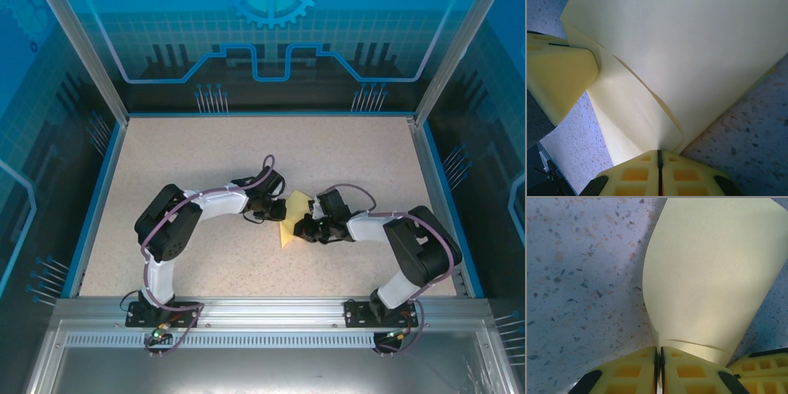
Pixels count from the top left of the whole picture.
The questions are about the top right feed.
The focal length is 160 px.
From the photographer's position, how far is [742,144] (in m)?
0.060

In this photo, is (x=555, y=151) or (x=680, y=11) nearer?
(x=680, y=11)

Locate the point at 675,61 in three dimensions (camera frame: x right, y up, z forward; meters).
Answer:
(0.008, 0.017, 0.072)

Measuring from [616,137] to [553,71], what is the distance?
7.3 centimetres

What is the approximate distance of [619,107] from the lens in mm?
110

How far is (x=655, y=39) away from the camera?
7.6 cm

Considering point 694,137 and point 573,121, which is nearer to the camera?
point 694,137

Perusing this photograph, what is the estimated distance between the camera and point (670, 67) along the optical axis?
74 mm

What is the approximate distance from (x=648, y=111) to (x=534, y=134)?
5.6 cm

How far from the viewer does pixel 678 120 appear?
8.0cm

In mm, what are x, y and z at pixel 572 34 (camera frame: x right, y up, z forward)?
(-65, 49, 121)

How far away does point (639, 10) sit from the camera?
0.076 meters

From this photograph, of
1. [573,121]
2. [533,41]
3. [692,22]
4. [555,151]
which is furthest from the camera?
[555,151]

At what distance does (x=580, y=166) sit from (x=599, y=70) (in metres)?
0.199

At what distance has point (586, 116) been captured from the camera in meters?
0.168

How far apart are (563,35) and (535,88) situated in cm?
11.6

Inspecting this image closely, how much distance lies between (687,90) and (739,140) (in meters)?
0.029

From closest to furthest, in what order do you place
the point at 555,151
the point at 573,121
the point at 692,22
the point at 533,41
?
the point at 692,22 → the point at 533,41 → the point at 573,121 → the point at 555,151

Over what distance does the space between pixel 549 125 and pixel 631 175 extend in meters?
0.045

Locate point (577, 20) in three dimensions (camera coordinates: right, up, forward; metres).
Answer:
(-0.058, 0.056, 0.112)

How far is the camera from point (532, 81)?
0.204 ft

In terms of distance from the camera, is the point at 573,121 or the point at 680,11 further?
the point at 573,121

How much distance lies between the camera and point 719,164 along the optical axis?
6.9 centimetres
